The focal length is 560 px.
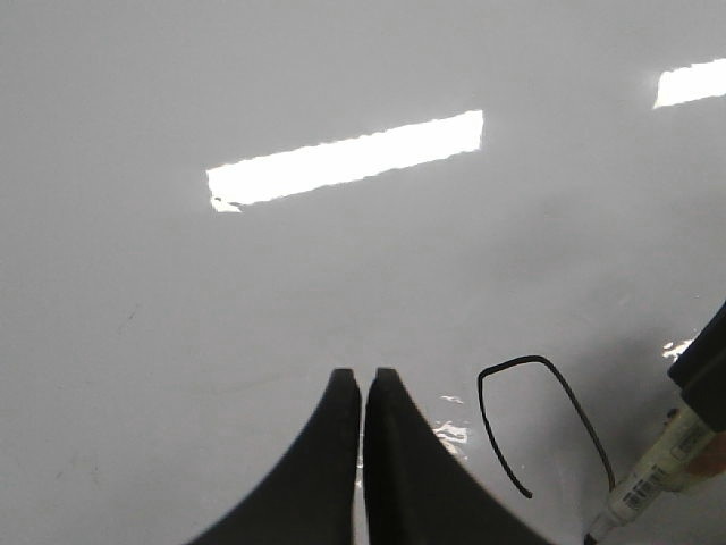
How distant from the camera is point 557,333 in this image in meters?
0.299

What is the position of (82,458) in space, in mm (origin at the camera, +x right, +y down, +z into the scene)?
(-120, 89, 241)

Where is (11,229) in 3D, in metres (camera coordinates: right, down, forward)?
(-0.174, -0.010, 0.279)

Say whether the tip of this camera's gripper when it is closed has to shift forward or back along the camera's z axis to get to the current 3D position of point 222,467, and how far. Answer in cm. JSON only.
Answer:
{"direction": "forward", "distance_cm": 13.0}

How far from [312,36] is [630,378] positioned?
0.274 meters

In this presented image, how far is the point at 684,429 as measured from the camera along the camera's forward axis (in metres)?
0.244

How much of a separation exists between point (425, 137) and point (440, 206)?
0.156 ft

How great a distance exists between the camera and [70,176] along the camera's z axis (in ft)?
0.967

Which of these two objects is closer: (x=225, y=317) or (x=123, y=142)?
(x=225, y=317)

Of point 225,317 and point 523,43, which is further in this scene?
point 523,43

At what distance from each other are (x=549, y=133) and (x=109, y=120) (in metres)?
0.262

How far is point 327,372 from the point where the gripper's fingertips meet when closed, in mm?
157

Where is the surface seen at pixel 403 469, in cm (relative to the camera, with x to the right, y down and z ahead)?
(0.5, 3.0, 7.7)

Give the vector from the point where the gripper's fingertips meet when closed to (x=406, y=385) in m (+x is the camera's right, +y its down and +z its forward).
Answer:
(0.021, 0.033, 0.157)

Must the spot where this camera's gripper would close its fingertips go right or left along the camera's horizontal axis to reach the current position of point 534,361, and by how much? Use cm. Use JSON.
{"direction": "right", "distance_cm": 8.9}

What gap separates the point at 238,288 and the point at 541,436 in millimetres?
167

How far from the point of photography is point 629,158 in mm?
357

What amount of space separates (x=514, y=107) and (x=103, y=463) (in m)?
0.301

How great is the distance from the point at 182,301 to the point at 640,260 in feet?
0.838

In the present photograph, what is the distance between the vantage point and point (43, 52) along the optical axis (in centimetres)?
32.1

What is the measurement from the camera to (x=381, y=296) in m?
0.291

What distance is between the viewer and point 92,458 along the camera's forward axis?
24.2 cm

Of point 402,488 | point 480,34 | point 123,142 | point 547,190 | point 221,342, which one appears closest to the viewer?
point 402,488

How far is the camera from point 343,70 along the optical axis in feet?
1.153

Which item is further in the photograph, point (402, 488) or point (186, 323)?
point (186, 323)

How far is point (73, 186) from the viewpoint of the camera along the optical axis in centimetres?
29.3

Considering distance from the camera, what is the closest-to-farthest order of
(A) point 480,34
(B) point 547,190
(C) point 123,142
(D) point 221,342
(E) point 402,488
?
(E) point 402,488 < (D) point 221,342 < (C) point 123,142 < (B) point 547,190 < (A) point 480,34
